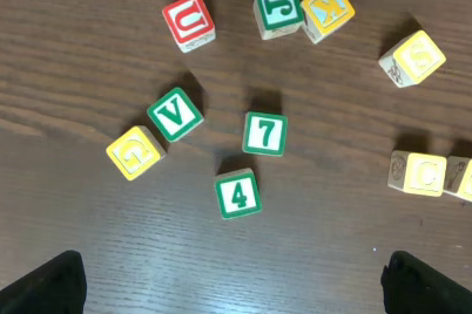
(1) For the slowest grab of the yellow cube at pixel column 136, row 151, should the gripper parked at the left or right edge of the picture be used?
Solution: Right.
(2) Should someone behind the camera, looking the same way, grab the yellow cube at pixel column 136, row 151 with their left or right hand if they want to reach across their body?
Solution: Right.
